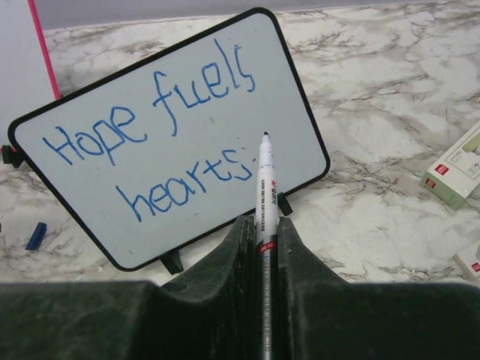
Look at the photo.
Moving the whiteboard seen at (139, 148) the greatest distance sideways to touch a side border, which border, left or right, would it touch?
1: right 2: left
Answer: 1
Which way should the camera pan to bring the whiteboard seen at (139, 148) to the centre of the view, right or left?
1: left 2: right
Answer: 1
